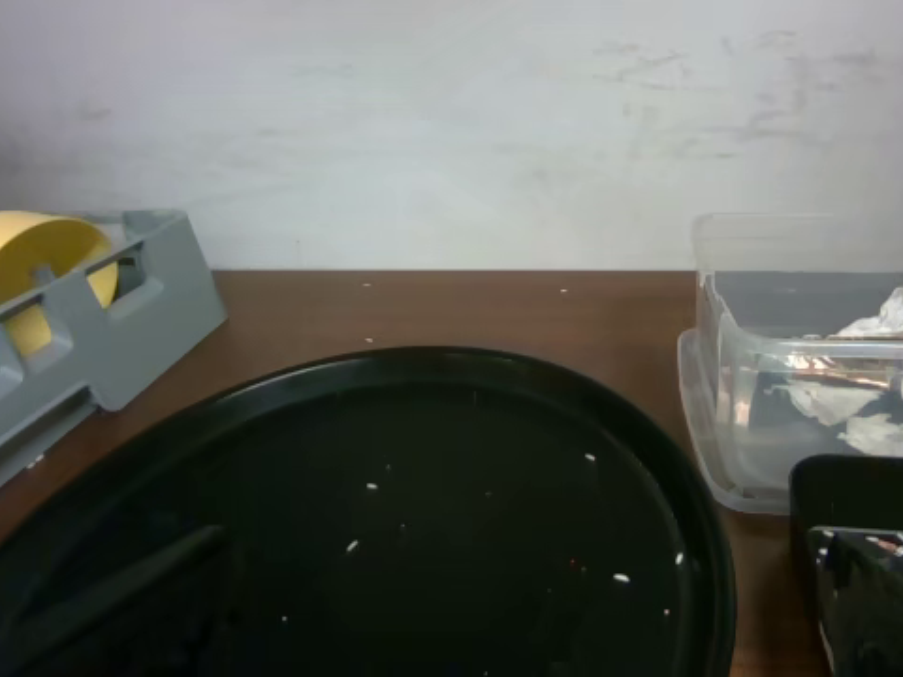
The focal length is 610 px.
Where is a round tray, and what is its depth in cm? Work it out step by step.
Location: (412, 510)
Edges: (39, 510), (712, 513)
Apparent span = √((712 − 39)² + (513 − 510)²) = 673 px
Physical span ≈ 36.0 cm
Depth = focal length × physical span ÷ apparent span = 610 × 36.0 ÷ 673 = 32.6 cm
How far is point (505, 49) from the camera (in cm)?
53.5
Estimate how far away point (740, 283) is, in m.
0.47
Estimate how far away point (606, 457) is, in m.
0.36
